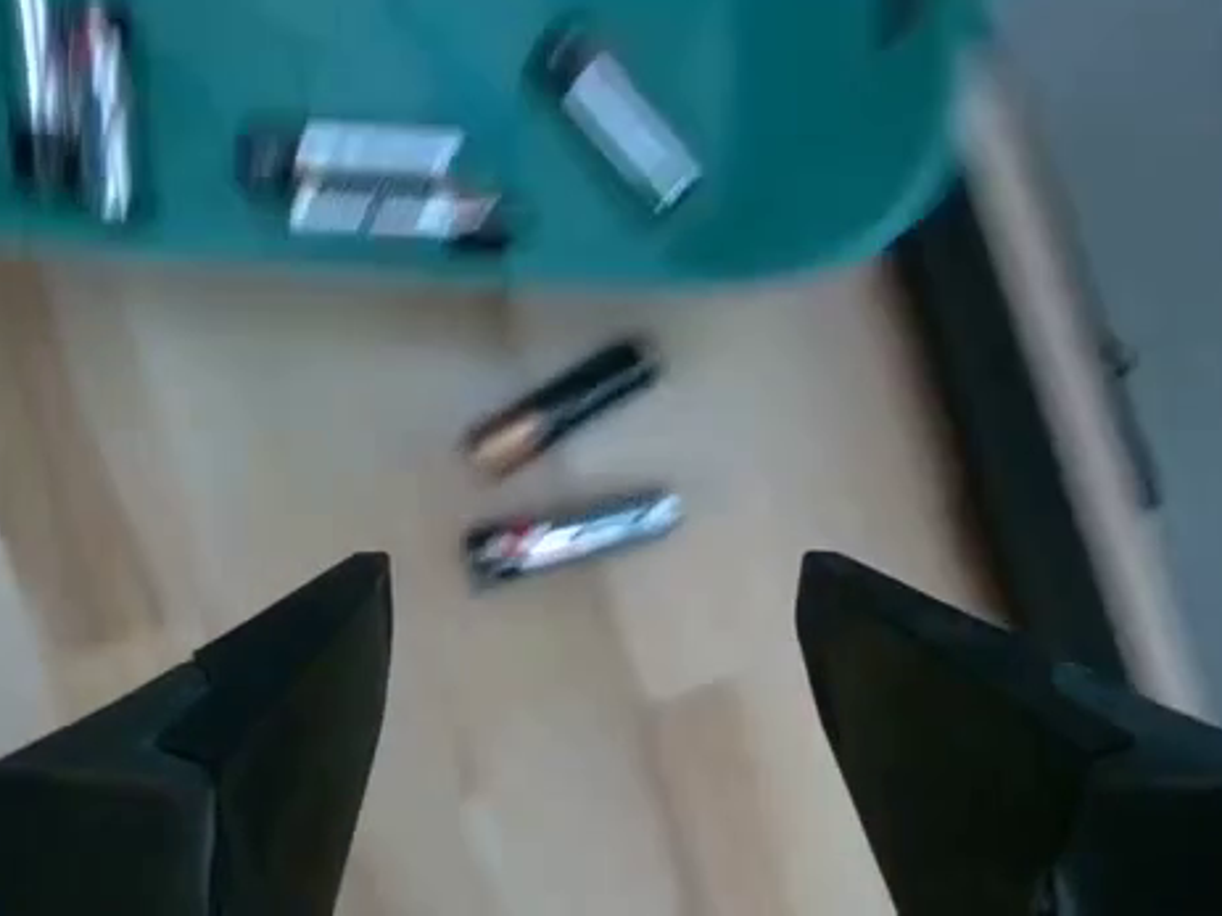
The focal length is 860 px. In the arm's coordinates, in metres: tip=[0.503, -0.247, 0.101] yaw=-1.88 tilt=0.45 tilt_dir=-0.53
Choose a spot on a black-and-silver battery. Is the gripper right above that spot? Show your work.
Black-and-silver battery: pixel (529, 545)
Where the gripper would land: (521, 553)
Gap right in the image ≈ 0.003 m
Gap up in the image ≈ 0.002 m
Image right, in the arm's axes = (cos(yaw), sin(yaw)) = (cos(-1.88), sin(-1.88)) = (-0.304, -0.953)
Image up, in the arm's axes = (-sin(yaw), cos(yaw)) = (0.953, -0.304)
Move = gap right × image right + gap up × image up = 0.003 × (-0.304, -0.953) + 0.002 × (0.953, -0.304) = (0.001, -0.003) m
Goal = tip + move = (0.503, -0.247) + (0.001, -0.003) = (0.504, -0.250) m
Length of the move = √(0.001² + (-0.003)²) = 0.003 m
Lined up (within 0.02 m)? 0.003 < 0.02, so yes
